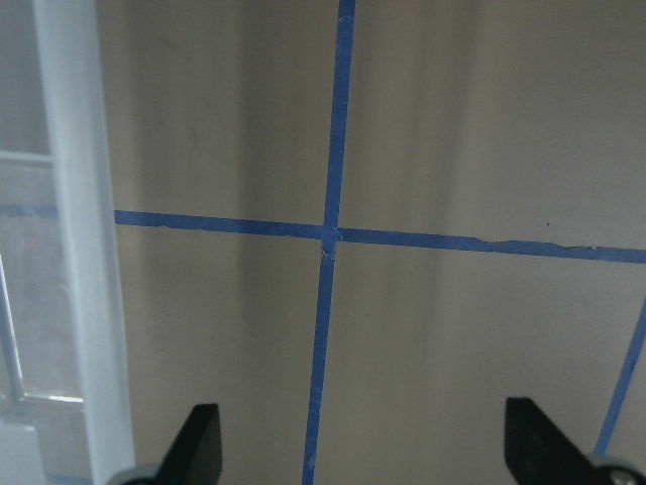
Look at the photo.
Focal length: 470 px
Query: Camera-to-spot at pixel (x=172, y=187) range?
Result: 316 mm
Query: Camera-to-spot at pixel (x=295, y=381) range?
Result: 365 mm
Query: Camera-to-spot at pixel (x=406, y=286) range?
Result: 338 mm
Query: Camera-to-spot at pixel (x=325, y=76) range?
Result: 292 mm
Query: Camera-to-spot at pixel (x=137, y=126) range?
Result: 303 mm
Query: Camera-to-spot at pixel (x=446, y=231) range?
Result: 324 mm
